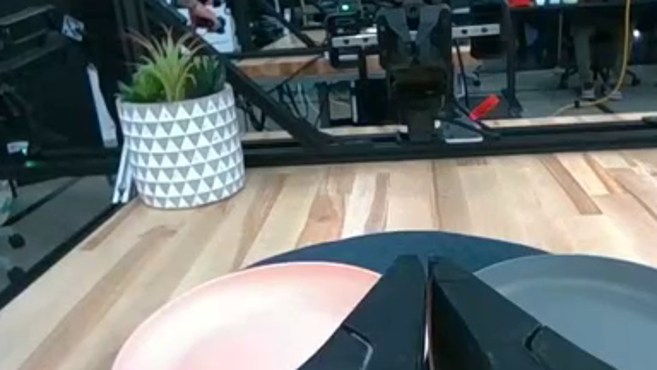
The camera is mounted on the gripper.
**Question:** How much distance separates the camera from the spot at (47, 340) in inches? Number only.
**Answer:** 16.9

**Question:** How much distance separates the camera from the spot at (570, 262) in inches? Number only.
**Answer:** 16.3

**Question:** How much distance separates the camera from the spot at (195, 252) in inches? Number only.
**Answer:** 21.4

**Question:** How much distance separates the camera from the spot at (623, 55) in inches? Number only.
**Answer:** 147.5

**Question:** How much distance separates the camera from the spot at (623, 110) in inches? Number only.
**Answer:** 138.1

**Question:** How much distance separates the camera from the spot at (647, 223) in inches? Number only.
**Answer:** 19.8

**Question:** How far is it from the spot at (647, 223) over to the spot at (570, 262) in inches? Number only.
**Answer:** 5.8

